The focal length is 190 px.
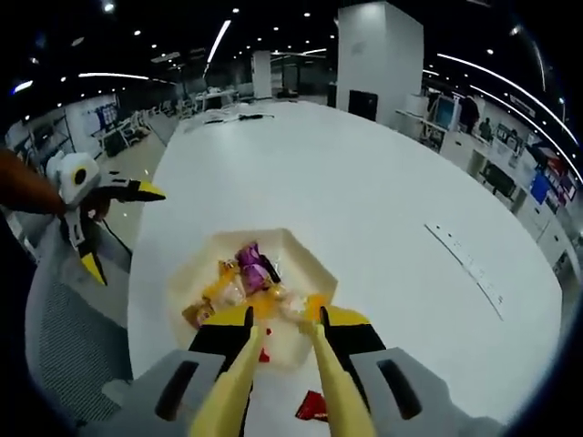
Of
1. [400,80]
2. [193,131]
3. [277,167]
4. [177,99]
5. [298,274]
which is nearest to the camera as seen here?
[298,274]

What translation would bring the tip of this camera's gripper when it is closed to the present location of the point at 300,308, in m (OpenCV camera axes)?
(0.002, 0.042, 0.077)

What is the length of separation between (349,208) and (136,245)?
0.448 meters

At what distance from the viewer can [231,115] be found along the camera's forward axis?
1058mm

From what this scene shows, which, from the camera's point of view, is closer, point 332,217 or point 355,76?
point 332,217

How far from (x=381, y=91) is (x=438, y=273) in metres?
2.712

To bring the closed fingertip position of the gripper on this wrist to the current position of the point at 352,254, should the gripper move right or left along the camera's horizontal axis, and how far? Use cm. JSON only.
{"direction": "right", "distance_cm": 9.2}

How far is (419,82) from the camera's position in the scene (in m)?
1.897

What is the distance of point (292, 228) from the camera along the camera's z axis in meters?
0.338

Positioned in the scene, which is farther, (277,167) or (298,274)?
(277,167)

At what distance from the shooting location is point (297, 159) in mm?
541

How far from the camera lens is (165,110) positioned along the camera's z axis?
4.248m

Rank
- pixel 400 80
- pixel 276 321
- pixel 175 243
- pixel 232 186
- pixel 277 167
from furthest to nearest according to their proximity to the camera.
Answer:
1. pixel 400 80
2. pixel 277 167
3. pixel 232 186
4. pixel 175 243
5. pixel 276 321

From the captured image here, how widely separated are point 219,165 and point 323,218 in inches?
14.35

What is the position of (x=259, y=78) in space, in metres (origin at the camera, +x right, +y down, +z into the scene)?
(-0.878, -4.389, 4.592)

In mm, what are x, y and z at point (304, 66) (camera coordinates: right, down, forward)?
(481, -4538, 4209)

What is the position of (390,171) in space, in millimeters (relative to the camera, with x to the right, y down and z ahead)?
(307, -155, 506)

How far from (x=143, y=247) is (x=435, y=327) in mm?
521

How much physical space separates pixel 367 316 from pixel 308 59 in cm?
618.3

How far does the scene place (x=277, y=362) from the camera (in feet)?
0.575

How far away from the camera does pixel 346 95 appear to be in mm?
2477

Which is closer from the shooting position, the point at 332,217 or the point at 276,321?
the point at 276,321

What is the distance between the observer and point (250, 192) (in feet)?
1.377

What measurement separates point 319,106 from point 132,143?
17.838 ft

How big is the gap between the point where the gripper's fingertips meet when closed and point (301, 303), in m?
0.091

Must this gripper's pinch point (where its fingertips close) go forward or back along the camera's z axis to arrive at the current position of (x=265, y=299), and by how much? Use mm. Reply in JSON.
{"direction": "forward", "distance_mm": 92}

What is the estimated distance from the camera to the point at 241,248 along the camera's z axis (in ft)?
0.929
